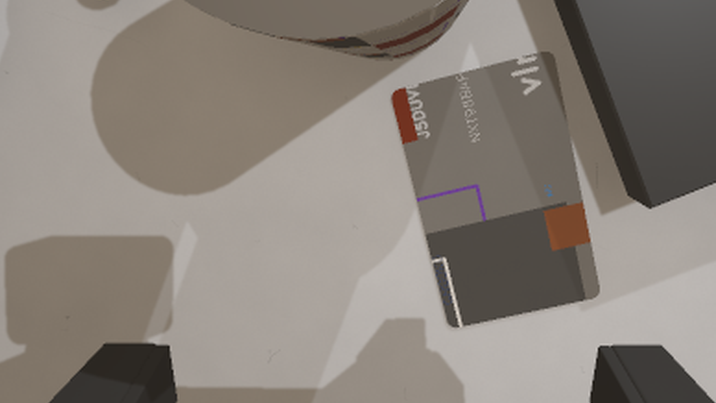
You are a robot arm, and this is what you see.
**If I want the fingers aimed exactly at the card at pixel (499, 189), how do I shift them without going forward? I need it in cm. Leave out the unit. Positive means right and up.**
[+3.8, +0.0]

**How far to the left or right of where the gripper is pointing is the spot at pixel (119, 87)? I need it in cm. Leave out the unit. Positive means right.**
-9.0

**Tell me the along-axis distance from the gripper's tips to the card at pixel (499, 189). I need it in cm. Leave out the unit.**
9.4

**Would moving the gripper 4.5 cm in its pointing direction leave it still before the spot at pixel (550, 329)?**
yes

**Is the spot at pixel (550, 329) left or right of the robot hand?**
right

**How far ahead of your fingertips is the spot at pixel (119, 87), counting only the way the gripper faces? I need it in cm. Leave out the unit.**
10.8

